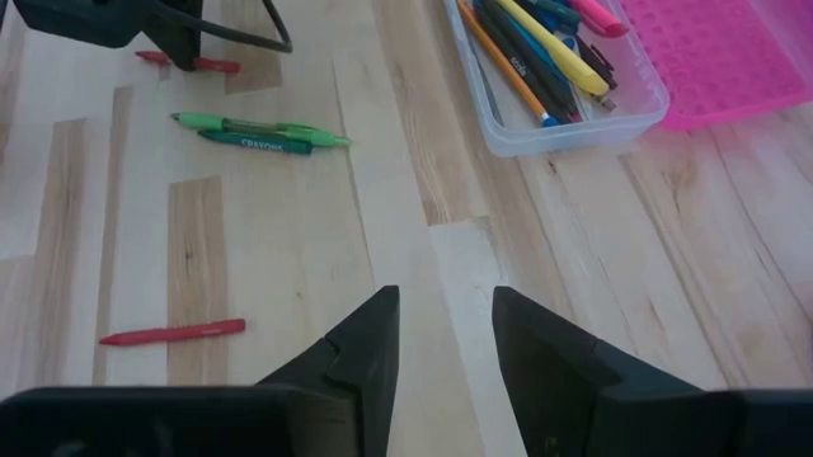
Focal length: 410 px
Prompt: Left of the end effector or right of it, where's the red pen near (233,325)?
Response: Left

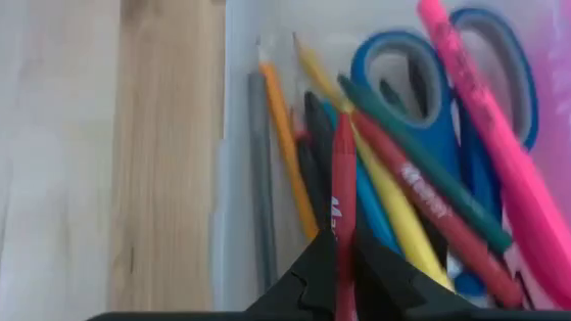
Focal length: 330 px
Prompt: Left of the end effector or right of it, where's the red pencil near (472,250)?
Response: Right

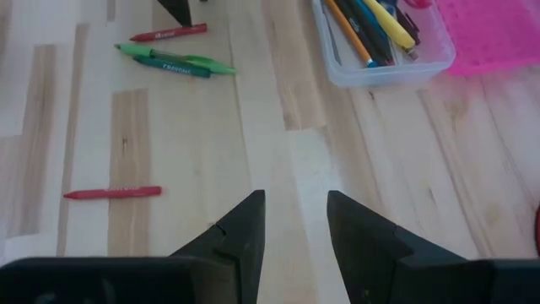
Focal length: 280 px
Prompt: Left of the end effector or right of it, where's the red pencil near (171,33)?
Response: Left

